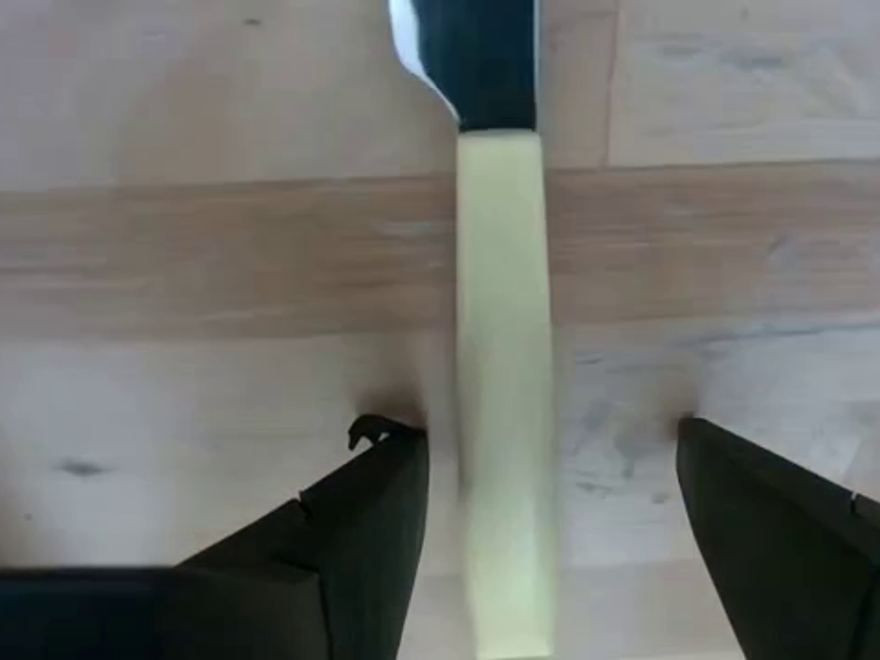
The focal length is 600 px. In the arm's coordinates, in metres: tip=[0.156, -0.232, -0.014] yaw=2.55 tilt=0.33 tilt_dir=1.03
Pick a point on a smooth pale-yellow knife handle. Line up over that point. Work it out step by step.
Smooth pale-yellow knife handle: at (506, 367)
Going straight down, the gripper lands at: (547, 439)
Offset right in the picture ~ -0.009 m
Offset up in the picture ~ 0.025 m
Picture right, in the arm's axes = (cos(yaw), sin(yaw)) = (cos(2.55), sin(2.55)) = (-0.830, 0.558)
Picture up, in the arm's axes = (-sin(yaw), cos(yaw)) = (-0.558, -0.830)
Move = offset right * picture right + offset up * picture up = -0.009 * (-0.830, 0.558) + 0.025 * (-0.558, -0.830) = (-0.006, -0.026) m
Target = tip + move = (0.156, -0.232) + (-0.006, -0.026) = (0.150, -0.258) m
Length of the move = sqrt((-0.006)**2 + (-0.026)**2) = 0.027 m
Lined up already (within 0.02 m)? 0.027 >= 0.02, so no
